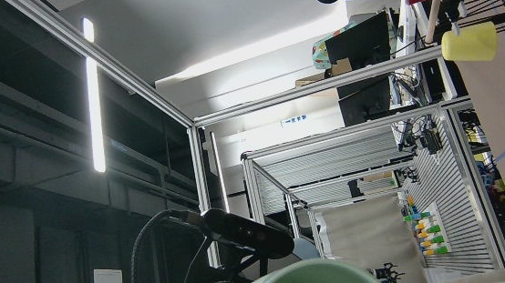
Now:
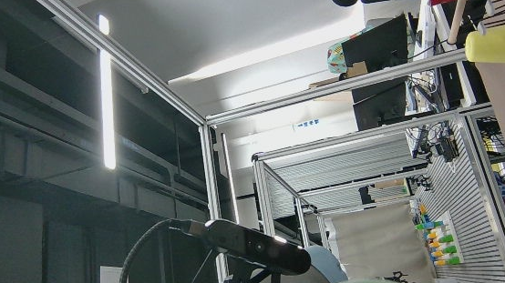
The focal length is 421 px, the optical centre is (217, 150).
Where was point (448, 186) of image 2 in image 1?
[433, 178]
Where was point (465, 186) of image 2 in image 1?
[449, 178]
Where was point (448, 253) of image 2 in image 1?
[436, 243]
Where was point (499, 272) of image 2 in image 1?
[485, 260]
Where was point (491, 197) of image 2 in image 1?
[475, 187]
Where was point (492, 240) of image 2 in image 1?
[477, 229]
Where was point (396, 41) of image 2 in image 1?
[378, 36]
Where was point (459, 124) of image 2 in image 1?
[442, 117]
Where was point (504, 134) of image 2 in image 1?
[483, 126]
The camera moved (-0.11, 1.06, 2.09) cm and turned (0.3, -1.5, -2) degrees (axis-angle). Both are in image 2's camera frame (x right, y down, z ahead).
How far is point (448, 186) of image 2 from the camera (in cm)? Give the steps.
Match in image 1: (433, 178)
Lens distortion: small
Without the rotation = (433, 178) rotated by (-0.3, 1.5, 2) degrees = (446, 188)
Parallax in x = 446 - 448 = -2 px, too small to triangulate
Depth by eye ~ 232.5 cm
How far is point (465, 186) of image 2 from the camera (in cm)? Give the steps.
Match in image 1: (449, 178)
Lens distortion: small
Without the rotation = (449, 178) rotated by (-0.3, 1.5, 2) degrees = (462, 189)
Parallax in x = 462 - 465 = -3 px, too small to triangulate
Depth by eye ~ 194.1 cm
